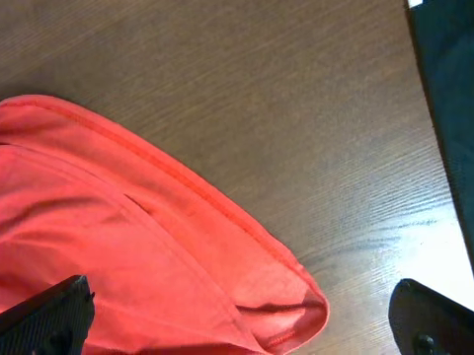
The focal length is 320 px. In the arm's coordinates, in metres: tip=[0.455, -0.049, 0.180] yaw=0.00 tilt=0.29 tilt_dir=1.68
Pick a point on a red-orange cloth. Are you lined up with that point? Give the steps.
Red-orange cloth: at (64, 201)
Going straight down, the gripper lands at: (249, 185)
Error right in the picture ≈ -0.167 m
Error up in the picture ≈ -0.016 m
Picture right, in the arm's axes = (cos(yaw), sin(yaw)) = (cos(0.00), sin(0.00)) = (1.000, 0.000)
Picture up, in the arm's axes = (-sin(yaw), cos(yaw)) = (0.000, 1.000)
Move = error right · picture right + error up · picture up = -0.167 · (1.000, 0.000) + (-0.016) · (0.000, 1.000) = (-0.167, -0.016) m
Target = tip + move = (0.455, -0.049) + (-0.167, -0.016) = (0.288, -0.065) m
Distance to move = √((-0.167)² + (-0.016)²) = 0.168 m
Lined up (within 0.02 m)? 0.168 ≥ 0.02, so no
